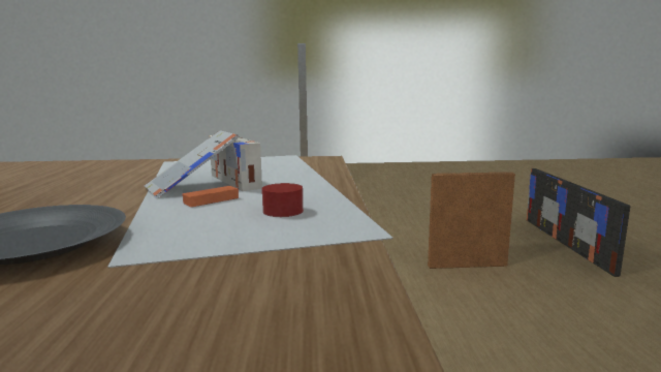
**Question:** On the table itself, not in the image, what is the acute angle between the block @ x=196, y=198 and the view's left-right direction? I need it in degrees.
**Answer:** 39

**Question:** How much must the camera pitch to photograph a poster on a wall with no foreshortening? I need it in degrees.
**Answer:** 13

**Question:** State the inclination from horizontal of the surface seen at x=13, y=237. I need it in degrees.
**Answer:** 1

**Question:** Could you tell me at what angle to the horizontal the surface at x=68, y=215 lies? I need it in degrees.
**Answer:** 21

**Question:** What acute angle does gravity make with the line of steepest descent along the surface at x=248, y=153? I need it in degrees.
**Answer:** 0

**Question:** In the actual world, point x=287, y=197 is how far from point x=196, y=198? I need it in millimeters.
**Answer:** 131

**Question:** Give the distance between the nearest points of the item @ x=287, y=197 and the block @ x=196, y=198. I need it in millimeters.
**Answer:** 67

